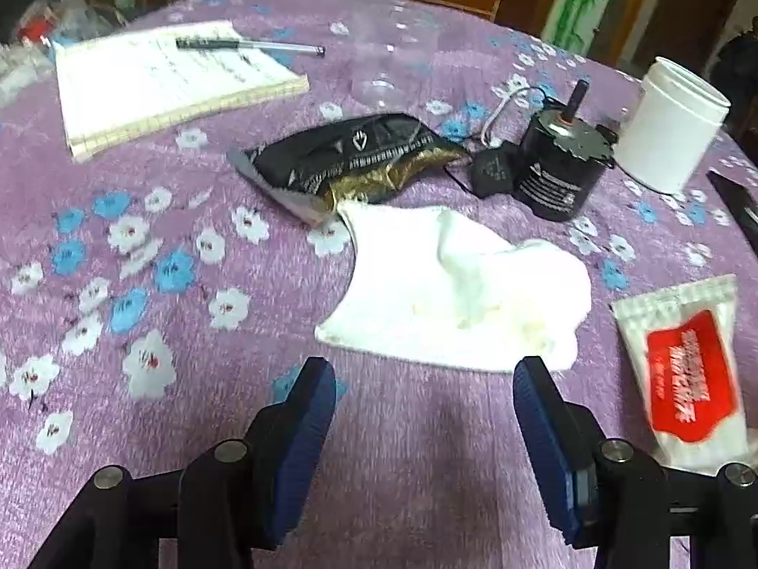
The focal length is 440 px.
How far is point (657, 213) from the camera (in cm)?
32.8
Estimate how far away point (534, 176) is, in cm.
26.3
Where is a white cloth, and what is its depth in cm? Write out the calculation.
Location: (438, 289)
Edge pixels: (354, 270), (586, 315)
Size in pixels = sqrt((586 - 354)**2 + (315 - 270)**2) = 236 px
Real size ~ 10.9 cm
Distance = focal length * real size / size in pixels = 440 * 10.9 / 236 = 20.3 cm
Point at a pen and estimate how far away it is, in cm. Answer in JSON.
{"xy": [191, 43], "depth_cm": 32.7}
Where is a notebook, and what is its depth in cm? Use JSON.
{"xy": [132, 85], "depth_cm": 26.1}
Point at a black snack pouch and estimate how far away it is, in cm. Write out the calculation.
Location: (368, 158)
Edge pixels: (339, 121), (361, 200)
Size in pixels = sqrt((361 - 339)**2 + (200 - 121)**2) = 82 px
Real size ~ 4.4 cm
Distance = focal length * real size / size in pixels = 440 * 4.4 / 82 = 23.6 cm
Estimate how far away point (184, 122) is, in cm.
25.6
